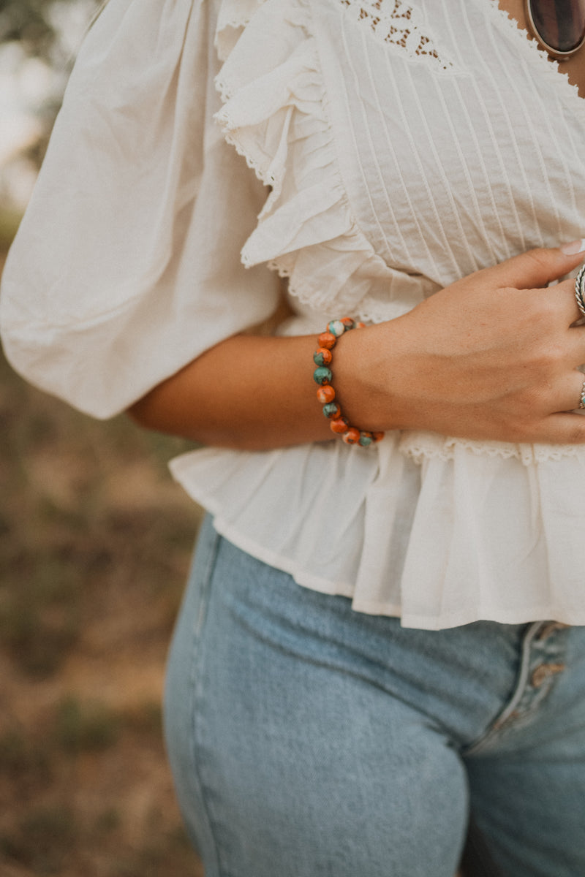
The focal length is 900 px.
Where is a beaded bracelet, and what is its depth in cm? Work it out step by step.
Pixel: (329, 391)
Edge pixels: (327, 324), (348, 443)
Span in pixels = sqrt((348 - 327)**2 + (443 - 324)**2) = 121 px
Physical span ~ 6.3 cm
Distance from the camera = focal length * physical span / span in pixels = 900 * 6.3 / 121 = 46.9 cm
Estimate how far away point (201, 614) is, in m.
0.527
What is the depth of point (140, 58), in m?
0.467
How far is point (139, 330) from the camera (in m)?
0.519
